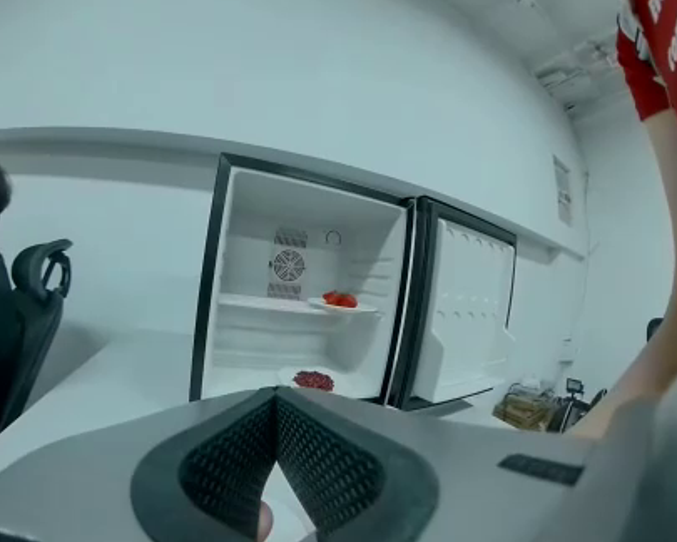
I'd like the distance from the camera to the fridge door @ 463,308. Answer in centimetres. 61.2
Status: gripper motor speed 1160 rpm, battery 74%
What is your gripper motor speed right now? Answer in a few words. 1160 rpm
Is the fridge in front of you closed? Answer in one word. No
Depth reading at the surface at 246,183? Answer in centimetres. 42.9
Where along the depth axis is the surface at 151,203, counting from the camera? Answer in centimetres. 76.6
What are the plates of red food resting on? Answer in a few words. White surfaces inside the fridge
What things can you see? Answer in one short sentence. I can see an open fridge holding two plates of red food, part of a black chair, a person's arm and a gripper.
From where this photo was taken, how far away is the surface at 137,335? Answer in centimetres. 69.4
